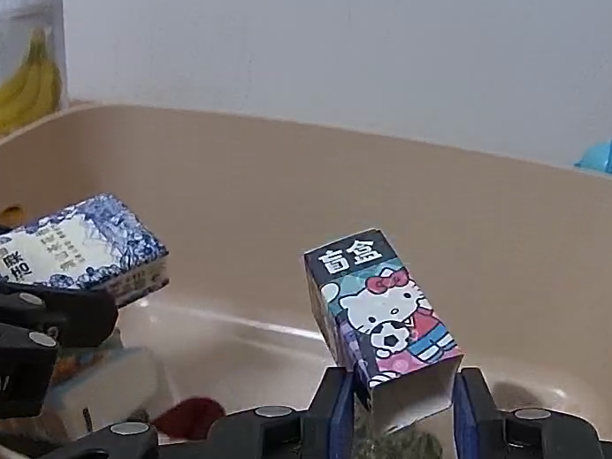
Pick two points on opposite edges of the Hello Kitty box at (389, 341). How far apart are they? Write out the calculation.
Actual span ≈ 4.9 cm
Opposite edges: (330, 242), (432, 413)
Apparent span = √((432 - 330)² + (413 - 242)²) = 199 px
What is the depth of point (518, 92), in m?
0.54
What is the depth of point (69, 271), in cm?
19.3
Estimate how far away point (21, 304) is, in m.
0.15
